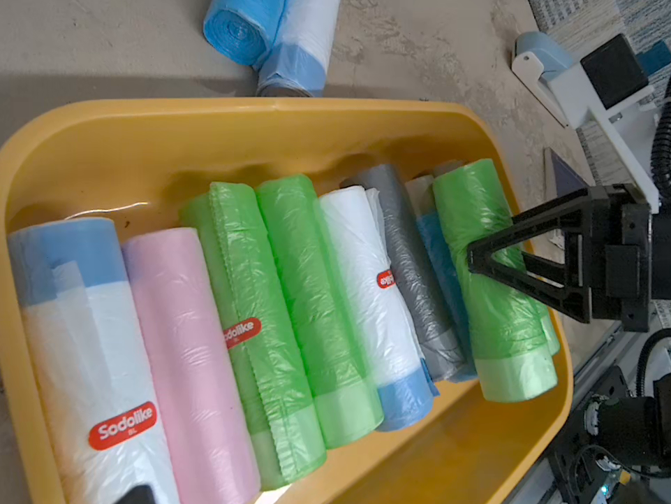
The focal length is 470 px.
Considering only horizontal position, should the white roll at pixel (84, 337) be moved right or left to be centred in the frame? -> Right.
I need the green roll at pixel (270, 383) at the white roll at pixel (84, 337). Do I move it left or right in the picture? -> Left.
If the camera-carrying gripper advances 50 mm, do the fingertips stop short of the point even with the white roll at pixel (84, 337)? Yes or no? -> Yes.
